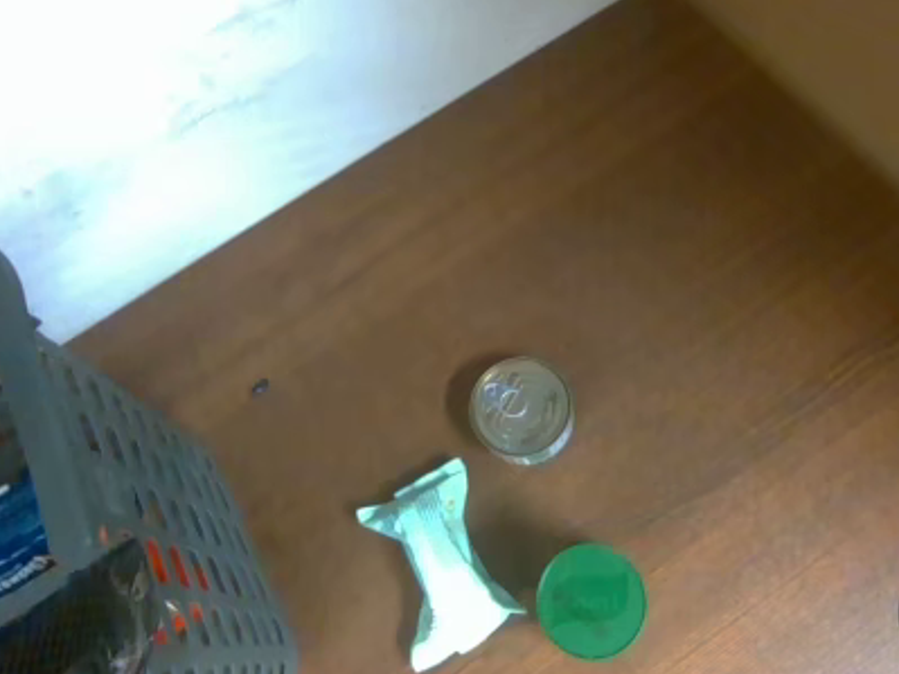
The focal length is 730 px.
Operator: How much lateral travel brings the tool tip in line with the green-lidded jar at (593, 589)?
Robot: Right 34 millimeters.
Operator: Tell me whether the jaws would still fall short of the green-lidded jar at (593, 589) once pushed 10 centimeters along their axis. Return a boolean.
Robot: True
